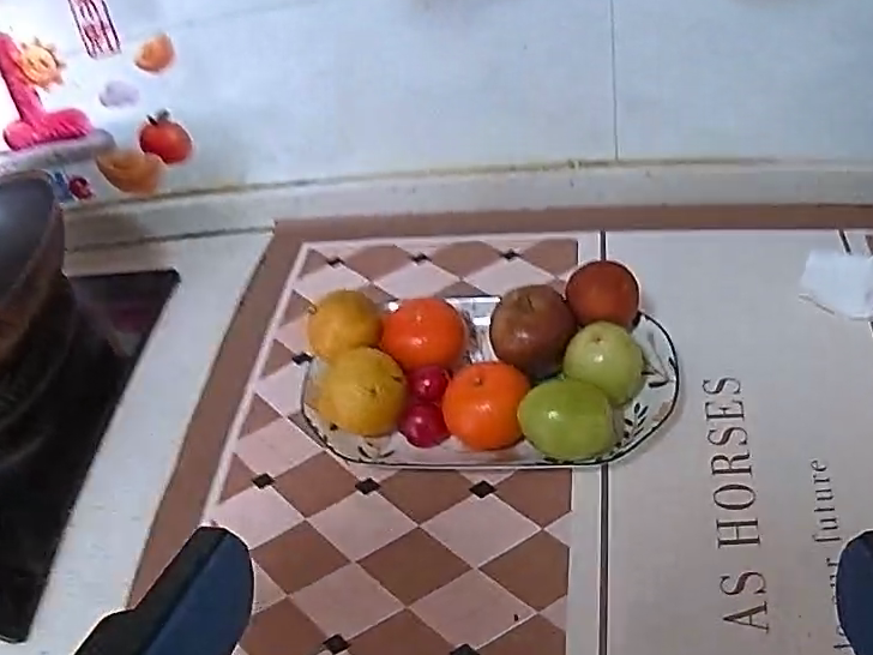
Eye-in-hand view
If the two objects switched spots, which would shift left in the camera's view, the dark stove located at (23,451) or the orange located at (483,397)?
the orange

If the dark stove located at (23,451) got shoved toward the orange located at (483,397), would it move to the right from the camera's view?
yes

